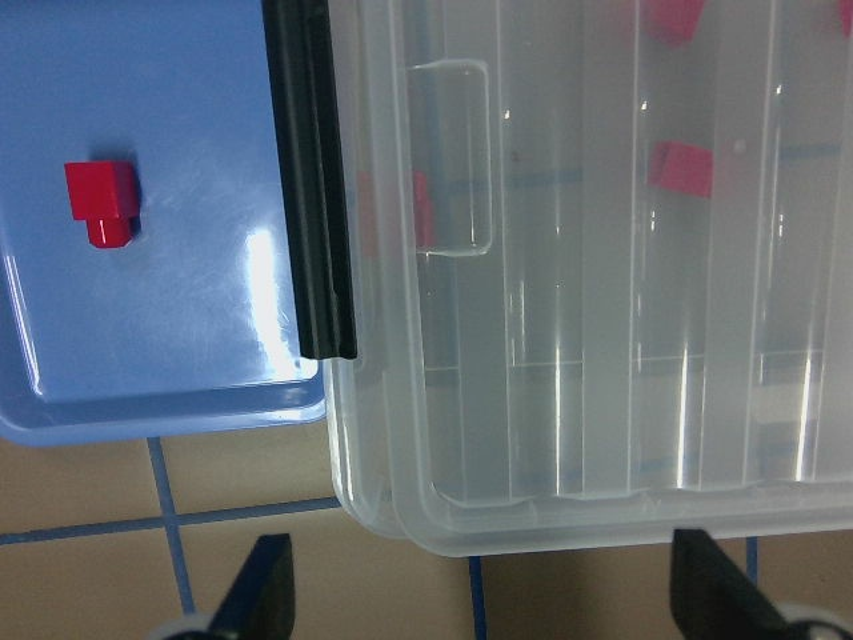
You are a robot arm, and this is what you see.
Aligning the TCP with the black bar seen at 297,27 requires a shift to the left.
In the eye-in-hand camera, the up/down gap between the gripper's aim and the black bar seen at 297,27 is seventeen centimetres up.
